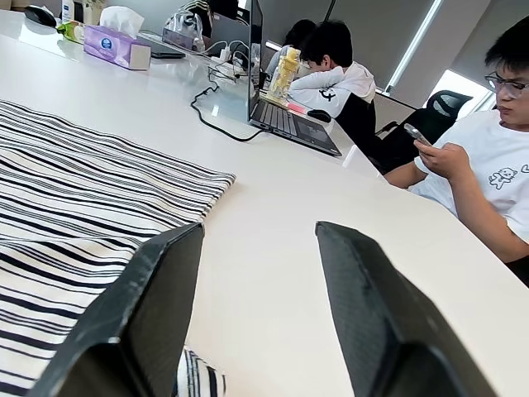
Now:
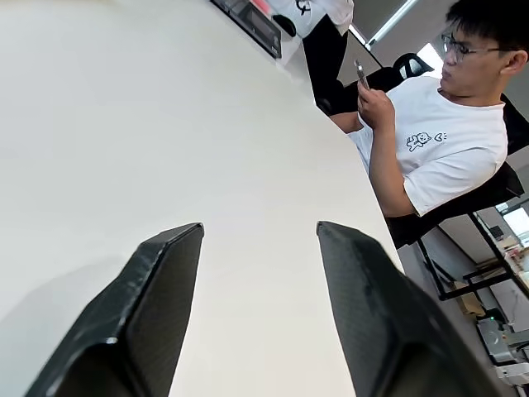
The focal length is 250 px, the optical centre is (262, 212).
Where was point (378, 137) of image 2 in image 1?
[458, 185]
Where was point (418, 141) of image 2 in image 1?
[503, 177]
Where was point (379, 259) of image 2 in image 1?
on the gripper
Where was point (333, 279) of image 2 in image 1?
on the gripper
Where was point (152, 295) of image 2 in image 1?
on the gripper
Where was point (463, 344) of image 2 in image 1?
on the gripper
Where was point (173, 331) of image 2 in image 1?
on the gripper
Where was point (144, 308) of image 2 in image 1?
on the gripper
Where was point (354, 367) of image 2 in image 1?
on the gripper
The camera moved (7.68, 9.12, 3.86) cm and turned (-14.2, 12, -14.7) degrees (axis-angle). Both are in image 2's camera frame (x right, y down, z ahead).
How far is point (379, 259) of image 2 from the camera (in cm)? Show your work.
Same point in image 1: it moves with the camera, so can't triangulate
Depth ≈ 6.7 cm
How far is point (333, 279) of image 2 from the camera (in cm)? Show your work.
Same point in image 1: it moves with the camera, so can't triangulate
Depth ≈ 8.6 cm
